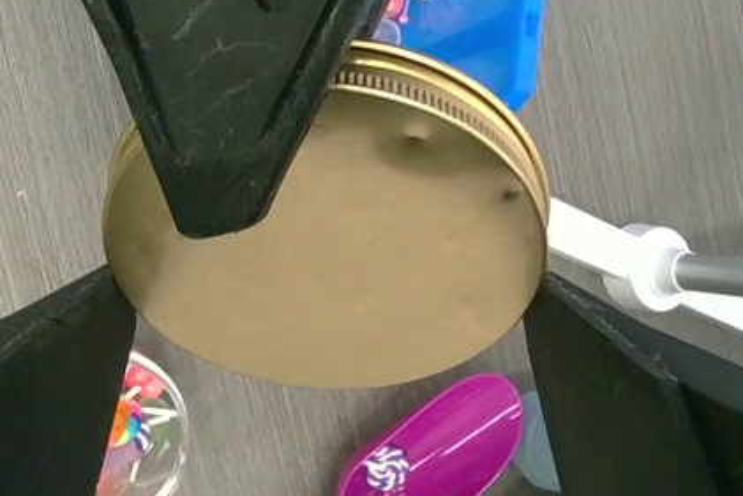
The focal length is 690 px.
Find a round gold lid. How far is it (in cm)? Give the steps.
Position in the image: (396, 256)
Opposite edges: (134, 305), (538, 154)
Size in pixels = sqrt((538 - 134)**2 + (305 - 154)**2) = 431 px
True size ~ 8.3 cm
Distance = focal length * true size / size in pixels = 690 * 8.3 / 431 = 13.3 cm
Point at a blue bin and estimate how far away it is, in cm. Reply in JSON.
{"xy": [466, 7], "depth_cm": 35.8}
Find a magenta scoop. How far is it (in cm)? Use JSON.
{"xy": [438, 459], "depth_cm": 38.8}
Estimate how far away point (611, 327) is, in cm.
10.6
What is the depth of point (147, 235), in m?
0.126
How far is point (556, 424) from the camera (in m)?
0.127
